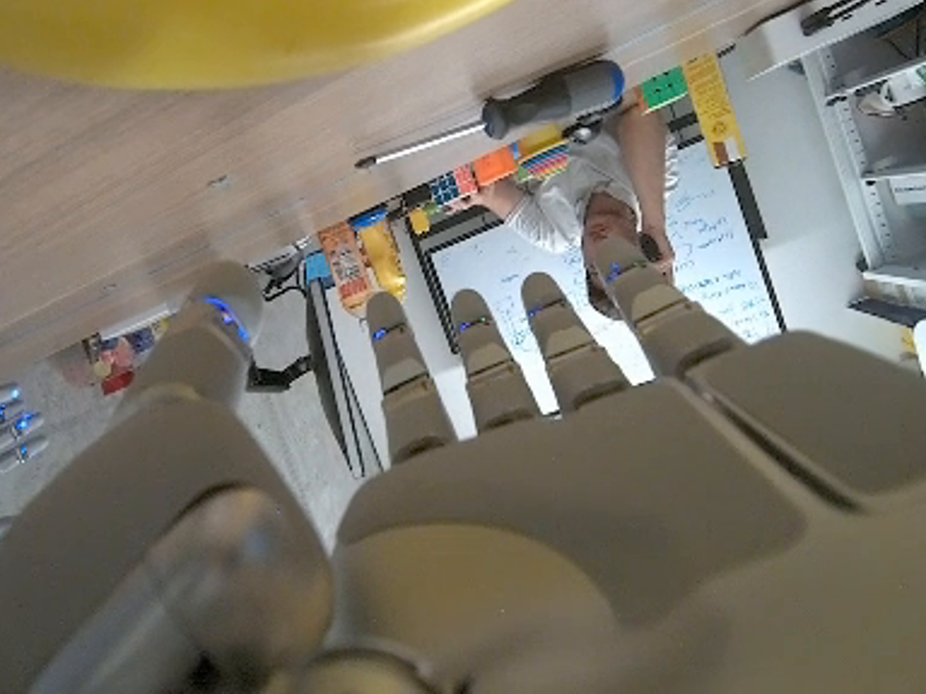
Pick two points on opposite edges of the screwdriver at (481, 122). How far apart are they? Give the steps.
Actual size ≈ 21.0 cm
Opposite edges: (355, 165), (623, 76)
Apparent size = √((623 − 355)² + (165 − 76)²) = 282 px
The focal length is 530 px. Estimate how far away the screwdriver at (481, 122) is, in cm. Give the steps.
Depth = focal length × actual size / apparent size = 530 × 21.0 / 282 = 39.5 cm
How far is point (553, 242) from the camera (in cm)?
160.3
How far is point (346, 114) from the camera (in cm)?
29.5
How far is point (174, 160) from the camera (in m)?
0.25
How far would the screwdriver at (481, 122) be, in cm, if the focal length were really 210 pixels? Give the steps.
Depth = focal length × actual size / apparent size = 210 × 21.0 / 282 = 15.6 cm
